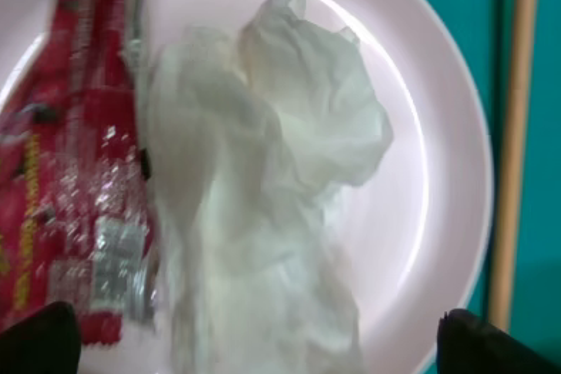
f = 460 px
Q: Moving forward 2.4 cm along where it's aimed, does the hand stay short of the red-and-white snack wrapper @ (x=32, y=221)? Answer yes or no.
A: Yes.
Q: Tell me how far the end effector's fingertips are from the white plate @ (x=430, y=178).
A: 9.8 cm.
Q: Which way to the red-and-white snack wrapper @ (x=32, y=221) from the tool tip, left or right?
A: Left.
